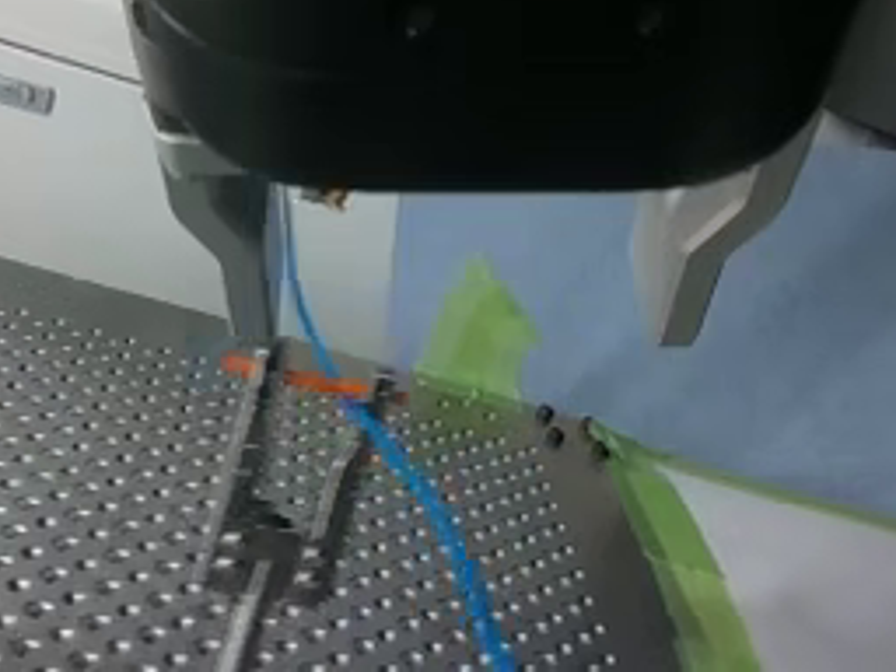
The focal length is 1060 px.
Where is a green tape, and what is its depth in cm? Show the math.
Location: (484, 337)
Opposite edges: (466, 386), (506, 289)
Size in pixels = √((506 − 466)² + (386 − 289)²) = 105 px
Actual size ≈ 6.9 cm
Distance = focal length × actual size / size in pixels = 1060 × 6.9 / 105 = 69.7 cm
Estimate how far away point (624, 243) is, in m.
0.99
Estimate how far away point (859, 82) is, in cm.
122.5
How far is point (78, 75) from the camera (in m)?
1.04
